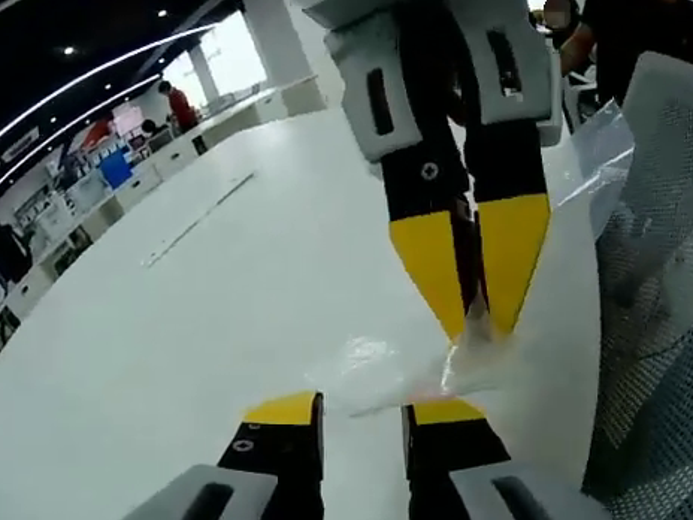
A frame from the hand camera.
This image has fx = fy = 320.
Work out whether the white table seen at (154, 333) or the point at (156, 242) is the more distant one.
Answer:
The point at (156, 242)
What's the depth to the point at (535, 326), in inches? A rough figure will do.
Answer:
7 in
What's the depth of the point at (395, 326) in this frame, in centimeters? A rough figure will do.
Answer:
23 cm
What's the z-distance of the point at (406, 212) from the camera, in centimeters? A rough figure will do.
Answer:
12 cm
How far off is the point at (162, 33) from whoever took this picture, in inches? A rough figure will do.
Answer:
152 in
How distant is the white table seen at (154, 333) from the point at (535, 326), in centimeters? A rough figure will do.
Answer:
38 cm
